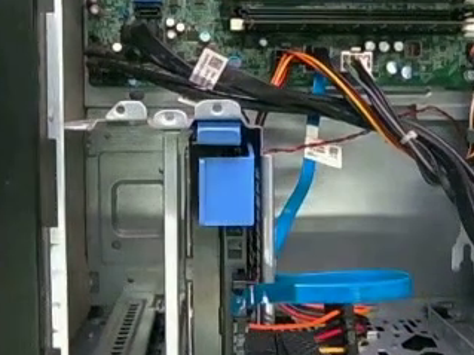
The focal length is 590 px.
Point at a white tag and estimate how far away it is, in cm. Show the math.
Position in the image: (210, 64)
Opposite edges: (200, 87), (217, 52)
Apparent span = √((217 − 200)² + (87 − 52)²) = 39 px
Actual span ≈ 2.0 cm
Distance from the camera = focal length × actual span / apparent span = 590 × 2.0 / 39 = 30.3 cm
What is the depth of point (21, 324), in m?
0.206
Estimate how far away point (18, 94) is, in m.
0.203
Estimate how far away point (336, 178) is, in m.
0.388
